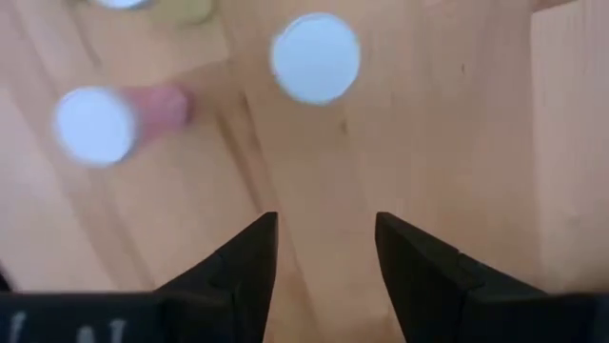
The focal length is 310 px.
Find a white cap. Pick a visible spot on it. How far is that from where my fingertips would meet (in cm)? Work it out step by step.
Where the fingertips would meet: at (332, 225), depth ≈ 10.9 cm
White cap: at (96, 125), depth ≈ 9.3 cm
Ahead = object depth - fingertip depth = 9.3 - 10.9 = -1.6 cm
Right of the fingertips ≈ -7.3 cm
Down from the fingertips ≈ -3.3 cm
Straight-line distance = √(ahead² + right² + down²) = √((-1.6)² + (-7.3)² + (-3.3)²) = 8.2 cm
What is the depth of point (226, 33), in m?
0.144
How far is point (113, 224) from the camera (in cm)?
17.9
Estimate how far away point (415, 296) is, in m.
0.078
